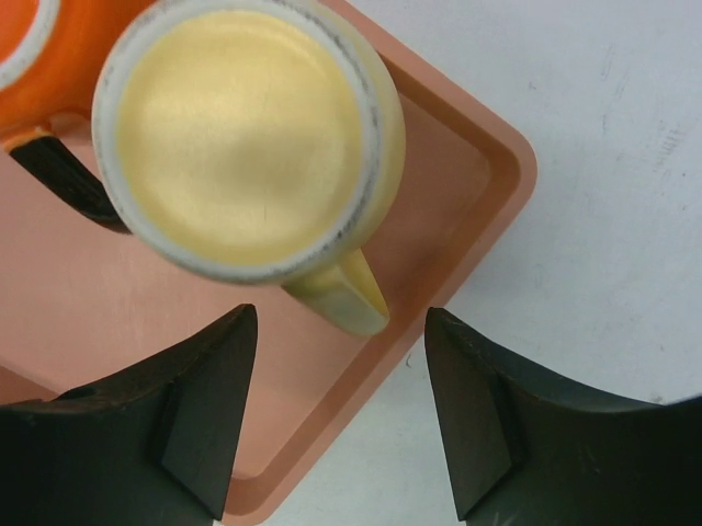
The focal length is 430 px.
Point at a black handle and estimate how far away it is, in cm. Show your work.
Location: (45, 158)
Endpoints: (62, 200), (88, 170)
Size in the image = √((88 - 62)² + (200 - 170)²) = 40 px
Physical size ≈ 1.1 cm
Depth = focal length · physical size / size in the image = 430 · 1.1 / 40 = 11.8 cm
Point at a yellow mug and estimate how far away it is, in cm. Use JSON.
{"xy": [249, 123], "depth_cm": 8.4}
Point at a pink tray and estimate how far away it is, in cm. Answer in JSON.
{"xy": [91, 304], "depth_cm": 20.2}
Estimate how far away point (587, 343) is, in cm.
22.8
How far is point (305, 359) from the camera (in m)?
0.213
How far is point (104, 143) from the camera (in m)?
0.084
